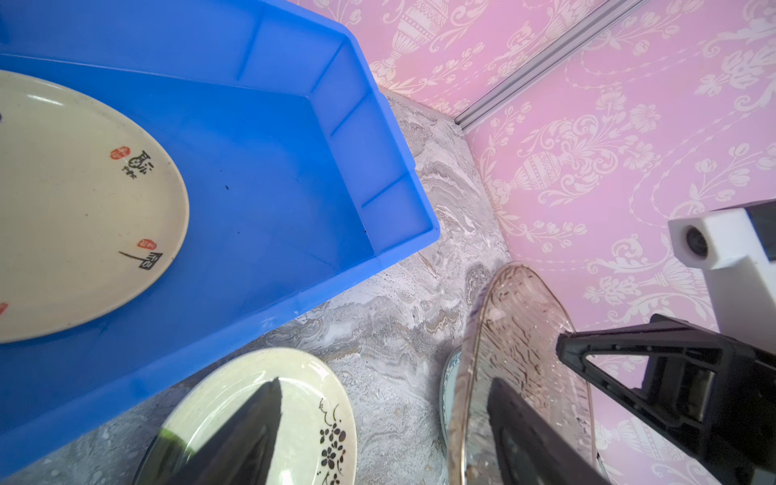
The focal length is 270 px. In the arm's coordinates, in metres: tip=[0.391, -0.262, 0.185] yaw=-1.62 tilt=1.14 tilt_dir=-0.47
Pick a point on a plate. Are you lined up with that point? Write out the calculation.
Plate: at (95, 199)
Spot straight below the gripper: (237, 395)
Gap right in the image: about -0.118 m
Gap up in the image: about 0.106 m
Image right, in the arm's axes = (cos(yaw), sin(yaw)) = (cos(-1.62), sin(-1.62)) = (-0.049, -0.999)
Image up, in the arm's axes = (-sin(yaw), cos(yaw)) = (0.999, -0.049)
Move = gap right * image right + gap up * image up = -0.118 * (-0.049, -0.999) + 0.106 * (0.999, -0.049) = (0.112, 0.113) m
New position = tip + move = (0.391, -0.262) + (0.112, 0.113) = (0.503, -0.149) m
Length of the move = sqrt(0.112^2 + 0.113^2) = 0.159 m
Lined up (within 0.02 m)? 0.159 >= 0.02, so no
